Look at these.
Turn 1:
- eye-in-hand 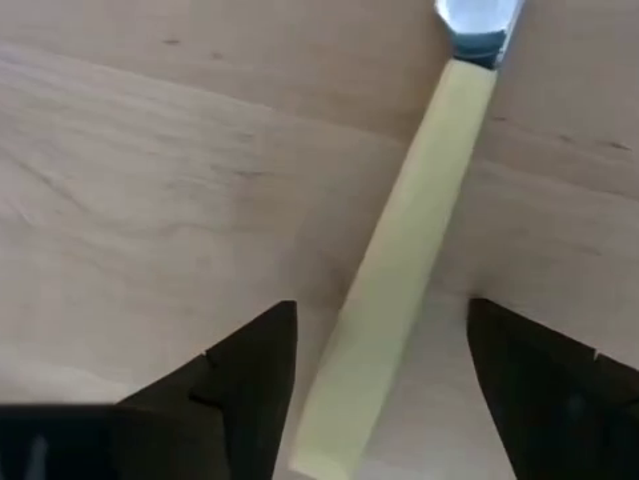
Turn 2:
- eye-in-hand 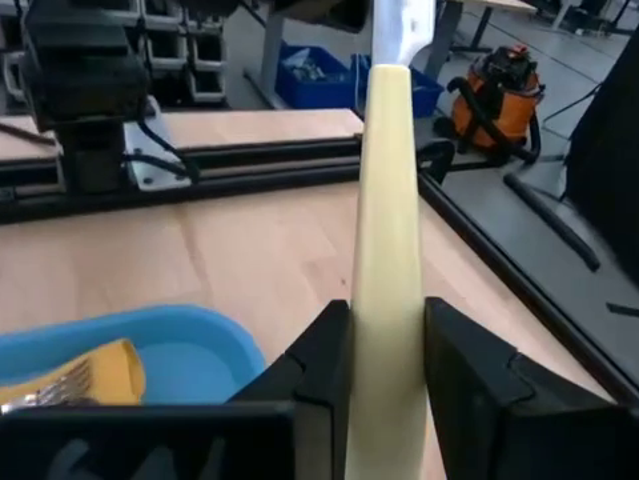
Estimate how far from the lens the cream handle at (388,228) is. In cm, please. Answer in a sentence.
Its depth is about 10.7 centimetres.
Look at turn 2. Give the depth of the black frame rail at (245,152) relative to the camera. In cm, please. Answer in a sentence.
I'd say 50.7 centimetres.
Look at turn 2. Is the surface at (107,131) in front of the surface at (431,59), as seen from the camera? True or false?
true
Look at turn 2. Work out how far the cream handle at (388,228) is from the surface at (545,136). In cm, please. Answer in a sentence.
I get 339.6 centimetres.
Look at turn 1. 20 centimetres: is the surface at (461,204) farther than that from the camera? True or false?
false
